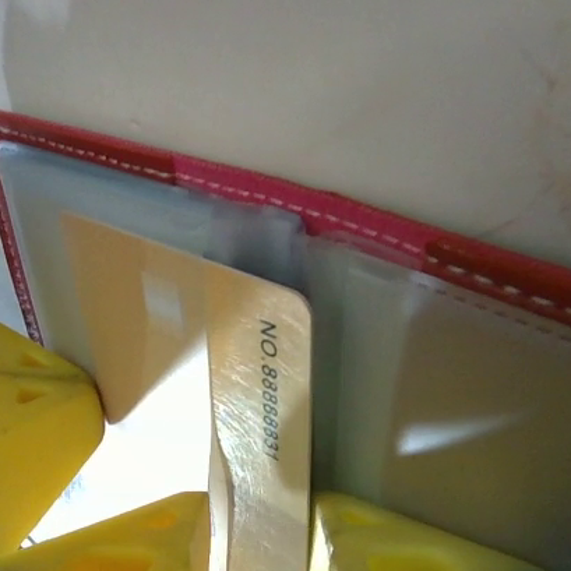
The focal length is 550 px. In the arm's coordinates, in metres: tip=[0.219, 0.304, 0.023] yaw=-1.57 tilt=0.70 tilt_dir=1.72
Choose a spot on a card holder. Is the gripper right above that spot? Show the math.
Card holder: pixel (507, 398)
Going straight down, the gripper lands at: (261, 514)
Gap right in the picture ≈ 0.030 m
Gap up in the picture ≈ 0.037 m
Picture right, in the arm's axes = (cos(yaw), sin(yaw)) = (cos(-1.57), sin(-1.57)) = (0.001, -1.000)
Picture up, in the arm's axes = (-sin(yaw), cos(yaw)) = (1.000, 0.001)
Move = gap right × picture right + gap up × picture up = 0.030 × (0.001, -1.000) + 0.037 × (1.000, 0.001) = (0.037, -0.030) m
New position = tip + move = (0.219, 0.304) + (0.037, -0.030) = (0.256, 0.274) m
Distance to move = √(0.037² + (-0.030)²) = 0.048 m
Lined up (within 0.02 m)? 0.048 ≥ 0.02, so no
